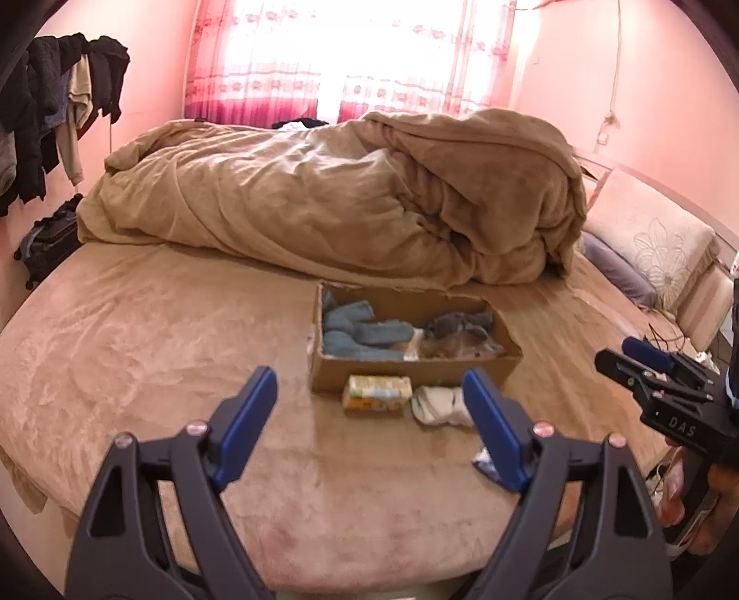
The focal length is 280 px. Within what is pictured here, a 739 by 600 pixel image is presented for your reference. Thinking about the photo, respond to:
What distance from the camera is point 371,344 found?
330 mm

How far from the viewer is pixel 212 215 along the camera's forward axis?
0.45m

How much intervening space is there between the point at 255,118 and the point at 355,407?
9.063ft

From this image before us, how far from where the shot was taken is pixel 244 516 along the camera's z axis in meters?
0.18

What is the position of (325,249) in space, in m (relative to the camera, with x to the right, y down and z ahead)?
(-0.070, -0.082, 0.465)

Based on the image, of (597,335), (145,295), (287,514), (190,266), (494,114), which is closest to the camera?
(287,514)

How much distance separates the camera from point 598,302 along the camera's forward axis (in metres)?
0.61

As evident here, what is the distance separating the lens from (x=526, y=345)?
43.7 cm

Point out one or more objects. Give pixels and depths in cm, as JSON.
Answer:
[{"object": "open cardboard box", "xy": [407, 369], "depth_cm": 28.3}, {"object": "white sock roll", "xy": [439, 405], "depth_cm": 27.8}, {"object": "big tan duvet", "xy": [350, 207], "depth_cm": 43.2}, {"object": "small green-yellow tissue pack", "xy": [377, 393], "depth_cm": 26.5}]

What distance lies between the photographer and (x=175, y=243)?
1.616 feet

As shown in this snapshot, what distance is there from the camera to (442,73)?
2012 mm

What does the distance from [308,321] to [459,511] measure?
30.9 cm

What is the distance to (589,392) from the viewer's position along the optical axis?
0.36 metres

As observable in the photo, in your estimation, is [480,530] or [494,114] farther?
[494,114]

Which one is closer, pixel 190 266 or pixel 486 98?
pixel 190 266

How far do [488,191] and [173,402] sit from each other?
0.51 m

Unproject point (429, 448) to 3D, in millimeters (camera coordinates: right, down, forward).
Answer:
(66, 161, 269)

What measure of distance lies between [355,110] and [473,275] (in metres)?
2.36
